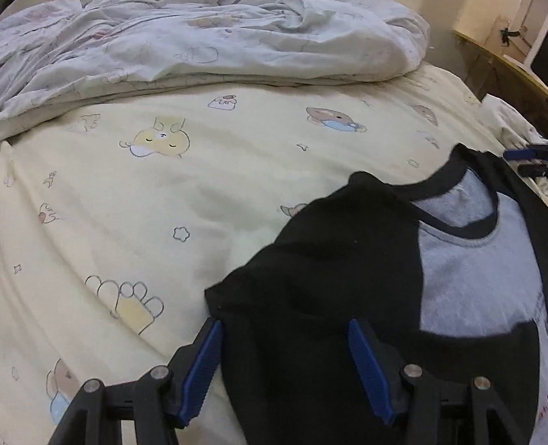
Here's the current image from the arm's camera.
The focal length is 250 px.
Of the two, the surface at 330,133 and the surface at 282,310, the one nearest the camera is the surface at 282,310.
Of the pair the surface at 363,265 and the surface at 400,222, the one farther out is the surface at 400,222.
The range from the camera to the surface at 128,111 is 209 mm.
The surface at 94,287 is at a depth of 111 mm.
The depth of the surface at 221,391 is 94 mm.
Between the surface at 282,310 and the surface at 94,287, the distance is 105 mm.
